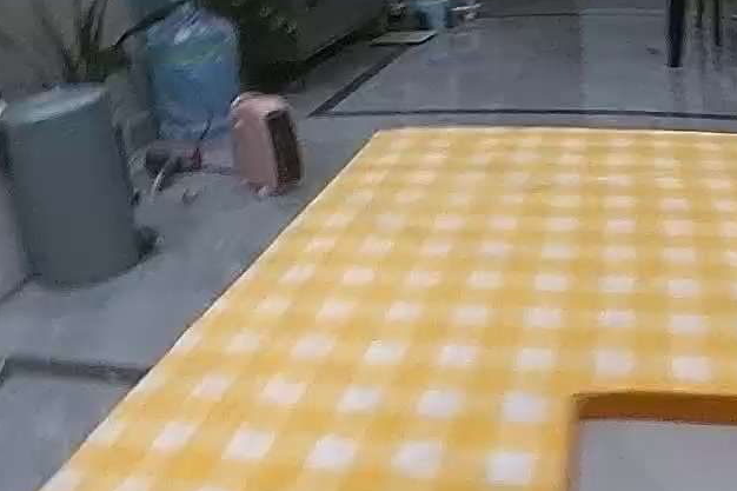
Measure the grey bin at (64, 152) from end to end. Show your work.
Actual span ≈ 42.4 cm
Edges: (48, 89), (93, 282)
Span in pixels = √((93 - 48)² + (282 - 89)²) = 198 px
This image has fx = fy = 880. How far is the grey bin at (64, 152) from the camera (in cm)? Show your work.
Distance from the camera = focal length × actual span / span in pixels = 880 × 42.4 / 198 = 188.4 cm
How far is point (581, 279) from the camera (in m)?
0.684
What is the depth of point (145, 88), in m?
2.725
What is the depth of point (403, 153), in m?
1.033
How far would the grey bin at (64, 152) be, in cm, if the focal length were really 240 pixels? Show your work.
Distance from the camera = focal length × actual span / span in pixels = 240 × 42.4 / 198 = 51.4 cm
